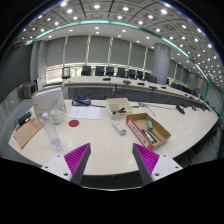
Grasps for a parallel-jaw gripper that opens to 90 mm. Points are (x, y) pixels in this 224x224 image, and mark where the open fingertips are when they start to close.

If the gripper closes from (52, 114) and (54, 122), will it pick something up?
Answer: No

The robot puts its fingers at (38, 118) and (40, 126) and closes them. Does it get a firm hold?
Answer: No

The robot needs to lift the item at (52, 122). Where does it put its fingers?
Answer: [[41, 123], [49, 115]]

